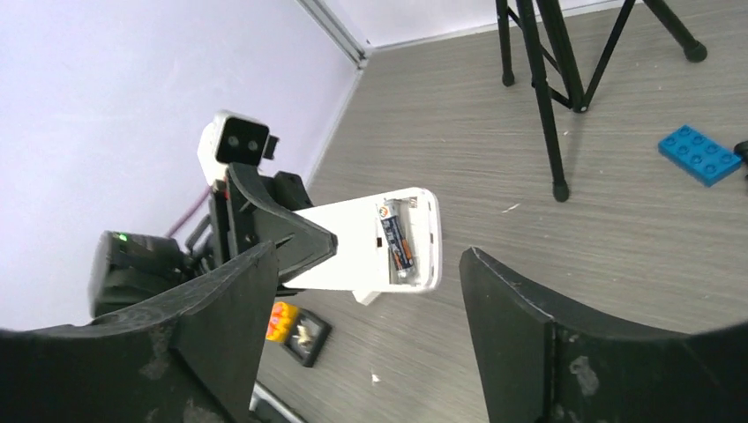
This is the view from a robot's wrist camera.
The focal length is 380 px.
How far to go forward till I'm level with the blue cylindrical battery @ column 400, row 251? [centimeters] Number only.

2.7

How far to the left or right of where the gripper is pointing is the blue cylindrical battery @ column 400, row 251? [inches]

right by 0.6

